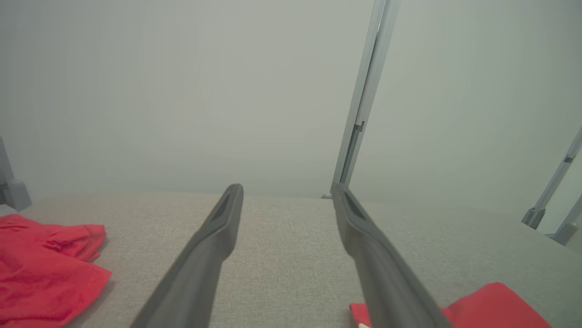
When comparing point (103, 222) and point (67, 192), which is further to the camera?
point (67, 192)

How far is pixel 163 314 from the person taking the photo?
5.0 cm

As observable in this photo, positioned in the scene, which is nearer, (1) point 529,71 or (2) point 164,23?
(2) point 164,23

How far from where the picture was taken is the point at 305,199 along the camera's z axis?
46.3 cm

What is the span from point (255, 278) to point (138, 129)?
557 millimetres

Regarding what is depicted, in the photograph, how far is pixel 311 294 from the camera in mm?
242

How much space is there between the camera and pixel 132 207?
0.36 meters

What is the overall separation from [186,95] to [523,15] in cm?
104.9

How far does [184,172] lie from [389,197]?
71.5cm

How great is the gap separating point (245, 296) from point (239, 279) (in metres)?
0.02

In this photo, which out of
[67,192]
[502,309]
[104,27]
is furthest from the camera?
[67,192]

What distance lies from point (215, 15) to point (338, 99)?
0.39m

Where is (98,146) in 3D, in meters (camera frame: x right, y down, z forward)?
(-0.524, -0.035, 0.604)

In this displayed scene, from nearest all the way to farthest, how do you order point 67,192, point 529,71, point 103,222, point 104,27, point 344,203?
point 344,203, point 103,222, point 104,27, point 67,192, point 529,71

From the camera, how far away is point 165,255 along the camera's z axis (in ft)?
0.87

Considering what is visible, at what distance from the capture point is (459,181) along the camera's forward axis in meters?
0.85

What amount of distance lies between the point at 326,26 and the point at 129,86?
0.53 meters

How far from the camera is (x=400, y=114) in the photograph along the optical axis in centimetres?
72.7

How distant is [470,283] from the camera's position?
0.937 ft

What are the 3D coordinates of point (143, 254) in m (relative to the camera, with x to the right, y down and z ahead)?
(-0.173, 0.114, 0.264)

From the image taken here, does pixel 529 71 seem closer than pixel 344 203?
No

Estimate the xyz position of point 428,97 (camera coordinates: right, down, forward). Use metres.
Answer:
(0.449, -0.198, 0.715)

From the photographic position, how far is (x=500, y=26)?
2.155 ft
